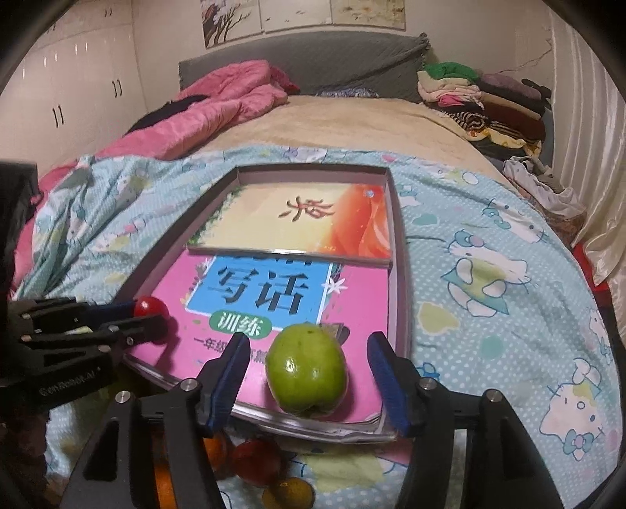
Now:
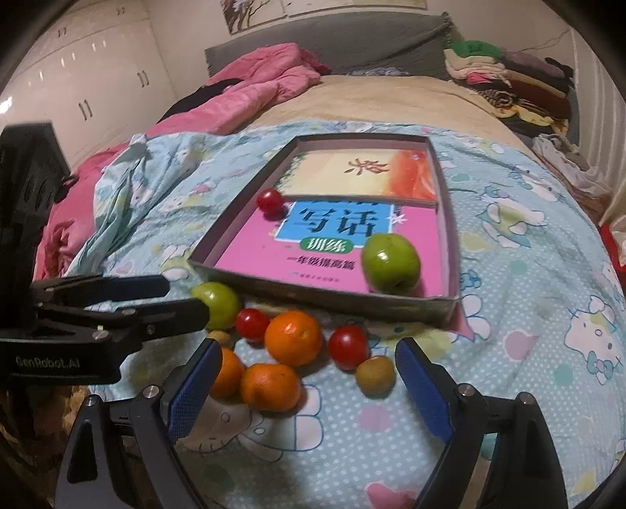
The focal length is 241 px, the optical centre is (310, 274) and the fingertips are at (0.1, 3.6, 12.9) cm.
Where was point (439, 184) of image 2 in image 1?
[395, 233]
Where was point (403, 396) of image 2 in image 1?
out of view
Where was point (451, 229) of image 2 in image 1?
[403, 304]
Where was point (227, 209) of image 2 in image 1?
[142, 261]
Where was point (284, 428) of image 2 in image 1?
out of view
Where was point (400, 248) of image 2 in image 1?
[315, 358]
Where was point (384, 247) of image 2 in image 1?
[293, 352]
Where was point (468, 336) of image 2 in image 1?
[407, 465]
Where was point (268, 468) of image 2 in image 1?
out of view
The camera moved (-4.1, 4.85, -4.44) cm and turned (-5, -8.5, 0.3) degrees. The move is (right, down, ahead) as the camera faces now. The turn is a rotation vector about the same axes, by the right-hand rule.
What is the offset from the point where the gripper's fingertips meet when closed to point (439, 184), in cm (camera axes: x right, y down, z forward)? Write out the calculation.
In image 1: (395, 233)
Lens distortion: too large to triangulate
Depth by eye ~ 22.9 cm
Right of the camera ~ 14.5 cm
Down from the camera ~ -10.2 cm
From the fingertips = (right, down, depth) - fingertips = (14.5, -10.2, 22.9) - (0.1, 3.6, 12.9) = (14.4, -13.8, 10.0) cm
Is that point where the fingertips would close? no
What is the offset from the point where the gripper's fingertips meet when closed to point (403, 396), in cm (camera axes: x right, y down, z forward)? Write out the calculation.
In image 1: out of view, so can't triangulate
Depth by eye ~ 13.2 cm
Right of the camera ~ 6.0 cm
Down from the camera ~ 7.8 cm
From the fingertips = (right, down, depth) - fingertips = (6.0, 7.8, 13.2) - (0.1, 3.6, 12.9) = (5.9, 4.2, 0.3) cm
Is that point where the fingertips would close? no
